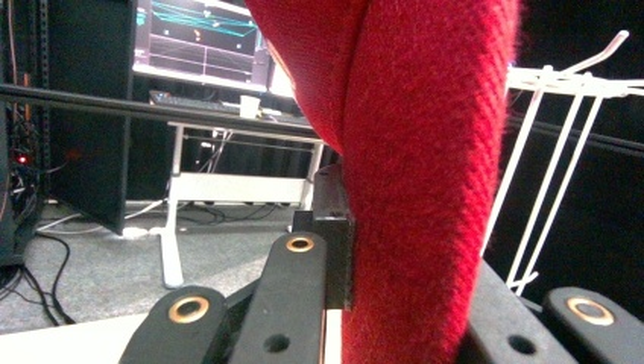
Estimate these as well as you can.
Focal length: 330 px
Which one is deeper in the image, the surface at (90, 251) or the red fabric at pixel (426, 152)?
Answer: The surface at (90, 251).
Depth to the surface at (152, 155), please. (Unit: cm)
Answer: 178 cm.
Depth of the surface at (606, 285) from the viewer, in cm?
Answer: 106 cm.
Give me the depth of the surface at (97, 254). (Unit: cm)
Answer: 146 cm.
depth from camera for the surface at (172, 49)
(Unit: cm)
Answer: 137 cm.
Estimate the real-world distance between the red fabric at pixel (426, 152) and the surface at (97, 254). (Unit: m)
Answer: 1.76 m.
